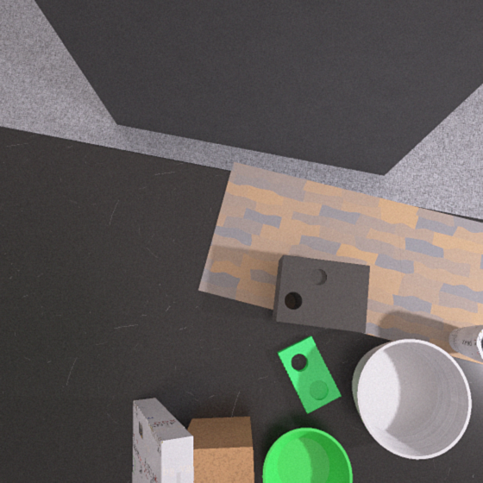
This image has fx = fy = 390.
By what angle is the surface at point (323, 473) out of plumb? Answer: 88 degrees
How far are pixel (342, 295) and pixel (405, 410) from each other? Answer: 19.1 centimeters
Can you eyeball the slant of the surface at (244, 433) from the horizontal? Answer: 90 degrees
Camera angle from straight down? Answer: 10 degrees
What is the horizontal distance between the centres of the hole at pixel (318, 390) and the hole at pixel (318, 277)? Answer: 14.9 centimeters
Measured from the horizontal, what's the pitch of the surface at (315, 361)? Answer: 0 degrees
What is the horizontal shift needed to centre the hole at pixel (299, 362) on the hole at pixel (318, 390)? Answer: 4.4 centimeters
